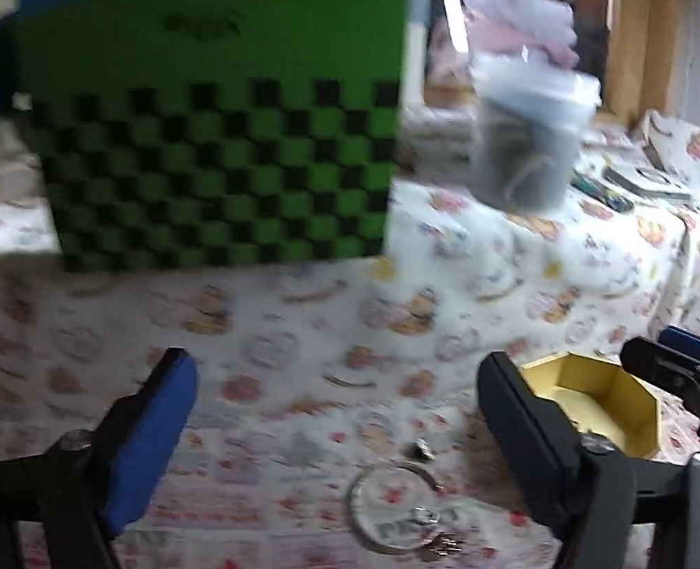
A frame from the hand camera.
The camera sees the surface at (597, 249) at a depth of 28.2 centimeters.
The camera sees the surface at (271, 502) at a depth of 23.9 centimeters.
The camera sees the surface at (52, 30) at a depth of 12.0 centimeters.
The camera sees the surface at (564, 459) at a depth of 7.3 centimeters.
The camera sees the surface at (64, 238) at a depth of 17.6 centimeters.
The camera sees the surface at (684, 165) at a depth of 35.1 centimeters.
